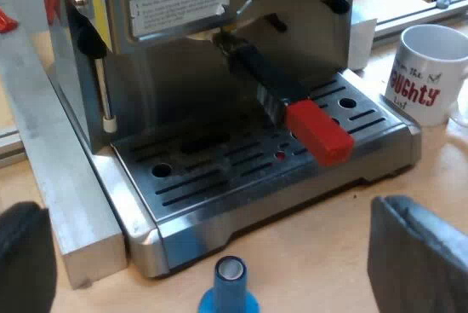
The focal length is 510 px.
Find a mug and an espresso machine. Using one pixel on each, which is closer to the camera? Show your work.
Mug: at (429, 73), depth ≈ 56.4 cm
Espresso machine: at (198, 18), depth ≈ 33.6 cm
Depths: 33.6 < 56.4
Closer: espresso machine
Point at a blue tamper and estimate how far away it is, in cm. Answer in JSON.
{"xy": [228, 296], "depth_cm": 38.3}
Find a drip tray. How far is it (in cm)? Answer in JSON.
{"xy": [187, 165], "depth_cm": 48.1}
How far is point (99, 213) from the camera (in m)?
0.445
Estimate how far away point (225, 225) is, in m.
0.452
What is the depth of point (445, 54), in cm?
61.4
